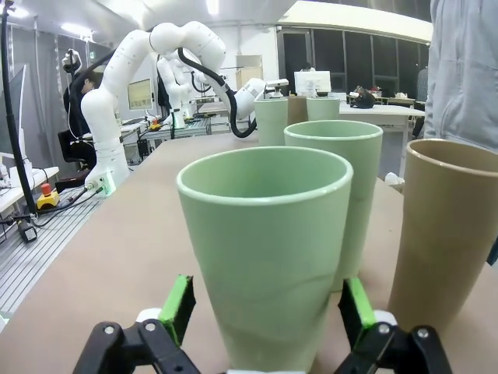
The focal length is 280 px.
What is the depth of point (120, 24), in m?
4.190
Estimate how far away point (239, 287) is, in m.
0.123
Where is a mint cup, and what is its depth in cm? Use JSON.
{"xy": [265, 208], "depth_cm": 10.2}
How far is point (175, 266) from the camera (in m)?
0.344
